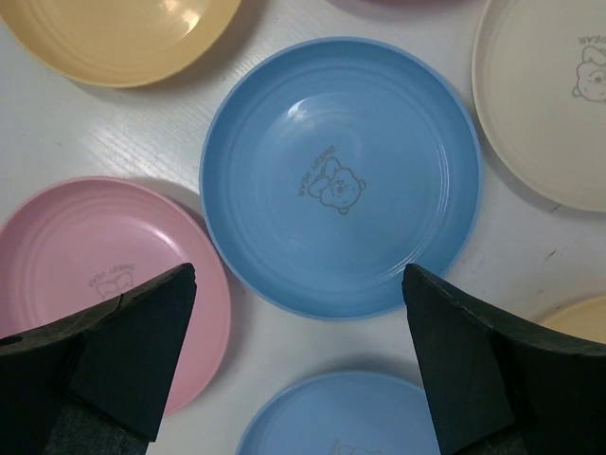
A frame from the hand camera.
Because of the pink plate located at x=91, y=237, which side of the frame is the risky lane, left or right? Left
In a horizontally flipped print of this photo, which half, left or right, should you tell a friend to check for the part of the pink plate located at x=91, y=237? Right
